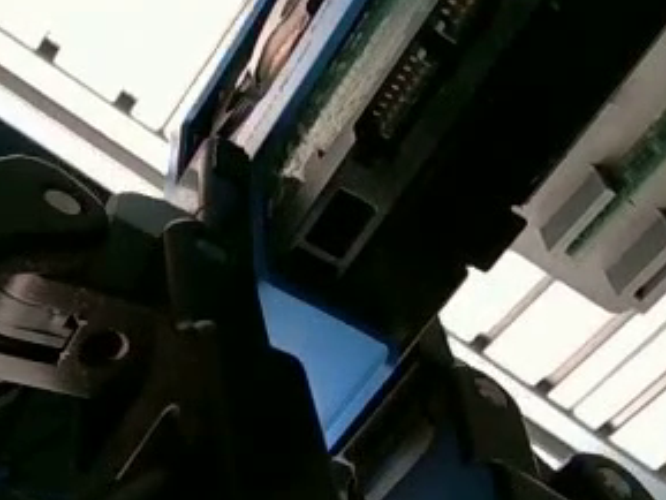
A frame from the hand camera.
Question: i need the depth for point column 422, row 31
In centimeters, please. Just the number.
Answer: 12.2

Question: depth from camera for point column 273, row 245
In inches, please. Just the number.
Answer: 5.4

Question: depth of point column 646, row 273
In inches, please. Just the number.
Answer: 15.4

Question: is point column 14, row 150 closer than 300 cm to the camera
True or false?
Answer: true

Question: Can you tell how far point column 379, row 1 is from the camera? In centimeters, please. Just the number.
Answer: 14.6

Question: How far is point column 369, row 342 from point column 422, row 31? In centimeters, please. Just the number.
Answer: 4.3

